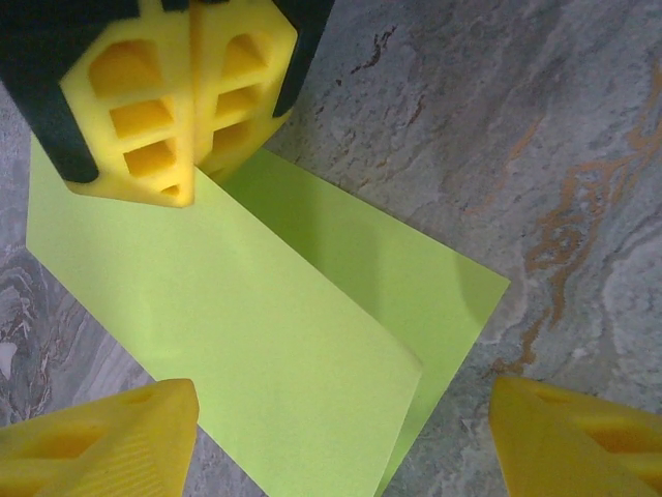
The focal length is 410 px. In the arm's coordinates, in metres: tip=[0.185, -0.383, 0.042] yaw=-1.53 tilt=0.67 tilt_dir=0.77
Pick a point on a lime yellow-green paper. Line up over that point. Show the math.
Lime yellow-green paper: pixel (430, 295)
Where the gripper would land: (381, 377)
Offset right in the image ≈ 0.015 m
Offset up in the image ≈ 0.023 m
Image right, in the arm's axes = (cos(yaw), sin(yaw)) = (cos(-1.53), sin(-1.53)) = (0.041, -0.999)
Image up, in the arm's axes = (-sin(yaw), cos(yaw)) = (0.999, 0.041)
Move = offset right × image right + offset up × image up = 0.015 × (0.041, -0.999) + 0.023 × (0.999, 0.041) = (0.024, -0.014) m
Goal = tip + move = (0.185, -0.383) + (0.024, -0.014) = (0.209, -0.397) m
Length of the move = √(0.024² + (-0.014)²) = 0.028 m
Already lined up (within 0.02 m)? 0.028 ≥ 0.02, so no
